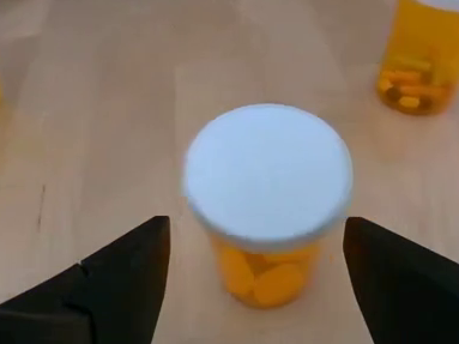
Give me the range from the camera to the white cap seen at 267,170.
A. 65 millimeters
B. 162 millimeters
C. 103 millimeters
C
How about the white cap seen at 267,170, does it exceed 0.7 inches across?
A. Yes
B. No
A
